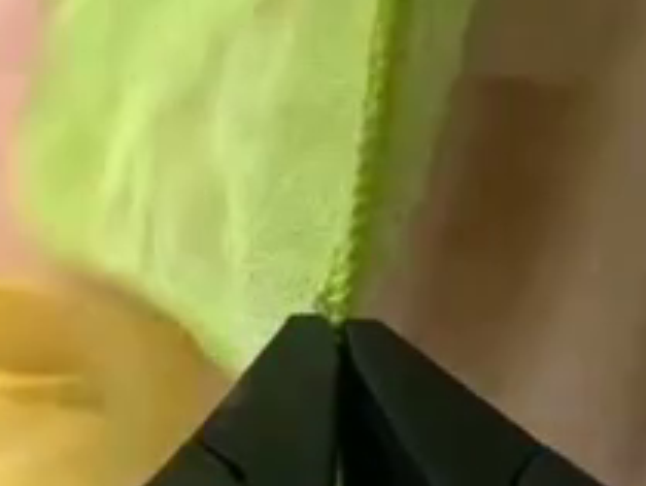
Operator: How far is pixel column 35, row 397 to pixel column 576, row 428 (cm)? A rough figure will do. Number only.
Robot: 19
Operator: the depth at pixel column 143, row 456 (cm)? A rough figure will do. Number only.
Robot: 34
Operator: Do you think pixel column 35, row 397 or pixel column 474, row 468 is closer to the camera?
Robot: pixel column 474, row 468
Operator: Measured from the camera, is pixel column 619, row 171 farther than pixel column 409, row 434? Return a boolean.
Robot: true
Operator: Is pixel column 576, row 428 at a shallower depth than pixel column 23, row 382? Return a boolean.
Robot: true
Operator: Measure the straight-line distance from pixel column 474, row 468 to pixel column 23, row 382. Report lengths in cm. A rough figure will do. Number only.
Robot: 32
